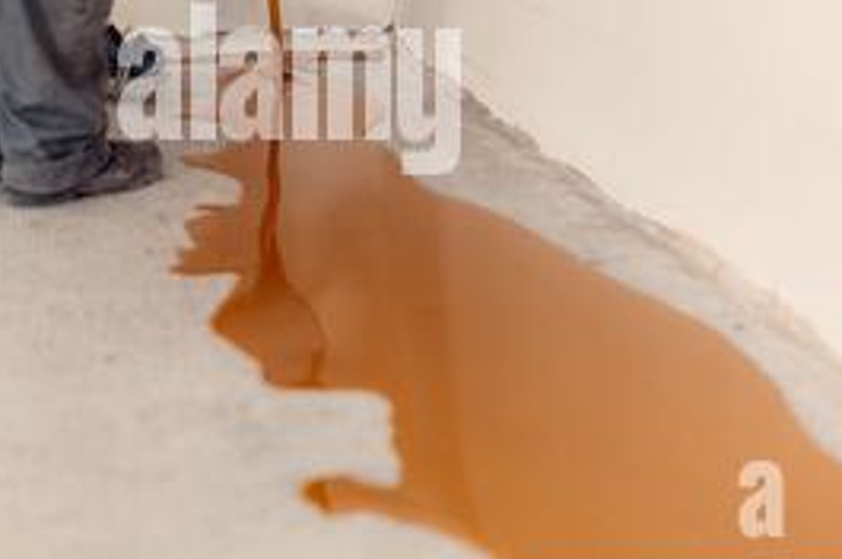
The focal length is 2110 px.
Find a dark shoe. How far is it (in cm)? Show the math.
Location: (109, 179)
Endpoints: (17, 204), (163, 160)
Apparent span = √((163 − 17)² + (204 − 160)²) = 152 px
Real span ≈ 24.7 cm
Depth = focal length × real span ÷ apparent span = 2110 × 24.7 ÷ 152 = 342.9 cm
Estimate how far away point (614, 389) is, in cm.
270.8
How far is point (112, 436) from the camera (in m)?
2.602
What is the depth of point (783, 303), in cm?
287.0
